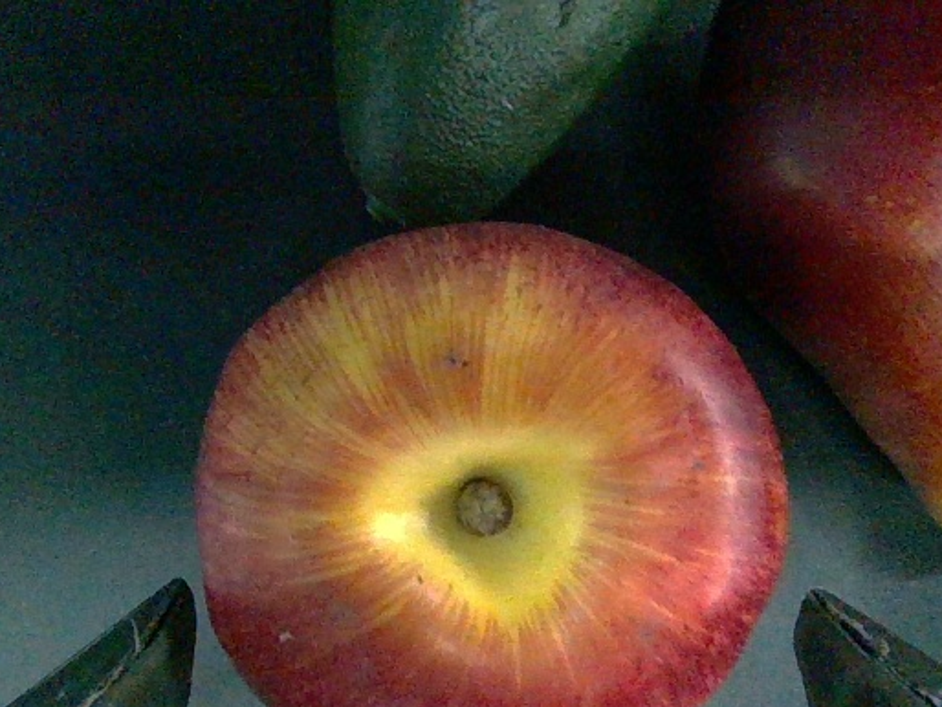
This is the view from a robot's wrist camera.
Fingertips to the round red apple @ x=490, y=506: how far in centimetres? Digits only.
2.4
where's the dark green oval fruit @ x=471, y=92 from the tool tip, lateral vertical and depth
Give it in centimetres. Digits only. Use signs: + is right and down and forward.
(-0.3, -6.2, +4.0)
Point to the elongated red fruit, then give the depth in centimetres.
x=893, y=240, 10.5 cm
